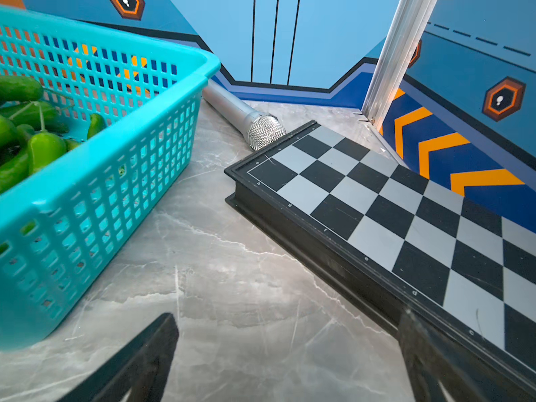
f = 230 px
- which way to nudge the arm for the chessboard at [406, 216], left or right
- right
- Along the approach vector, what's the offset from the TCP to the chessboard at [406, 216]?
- 11.5 cm
